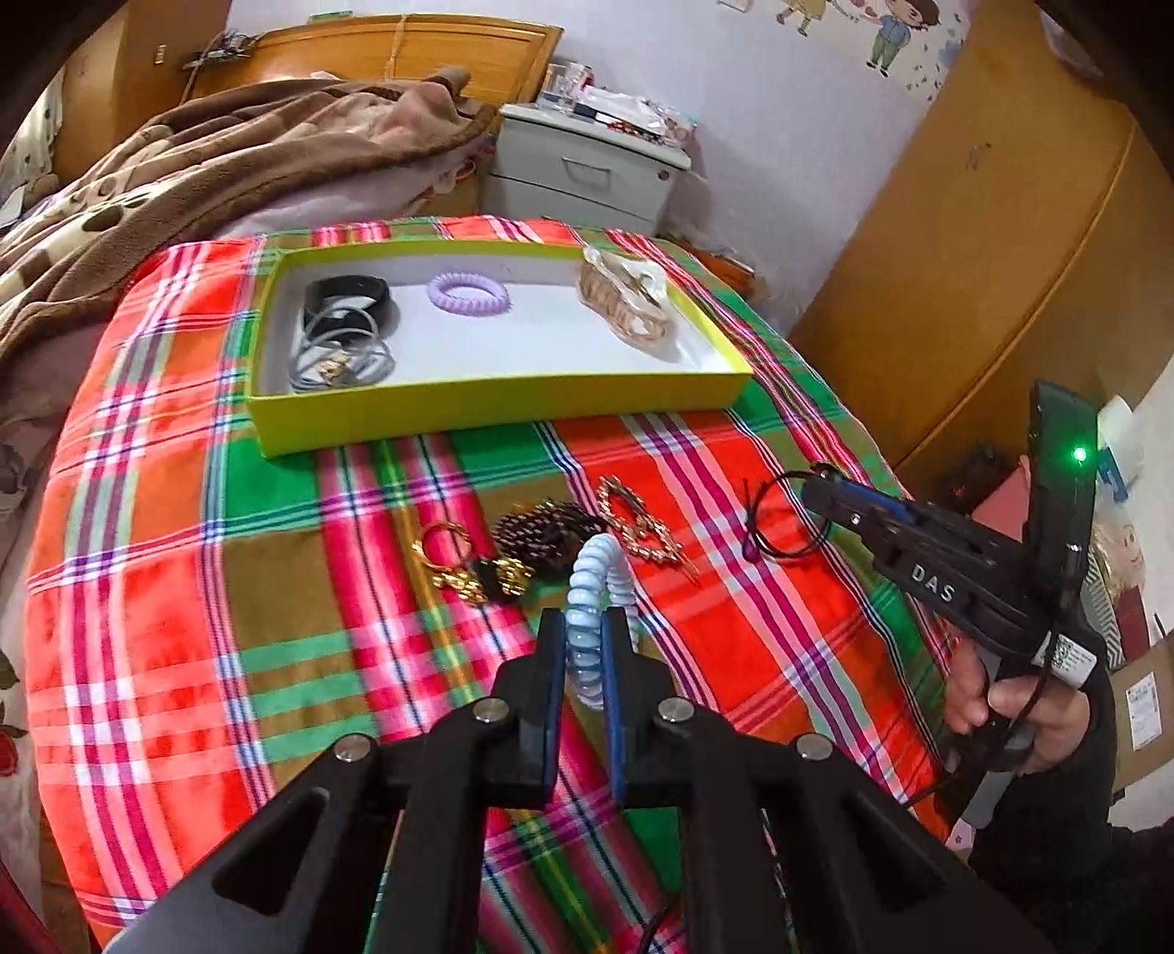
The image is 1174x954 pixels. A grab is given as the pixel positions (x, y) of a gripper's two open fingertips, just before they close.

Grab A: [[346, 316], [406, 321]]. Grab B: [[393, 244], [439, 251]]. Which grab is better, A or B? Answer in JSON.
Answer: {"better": "A", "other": "misses"}

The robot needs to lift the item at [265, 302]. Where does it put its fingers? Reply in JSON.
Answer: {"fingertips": [[358, 300], [400, 298]]}

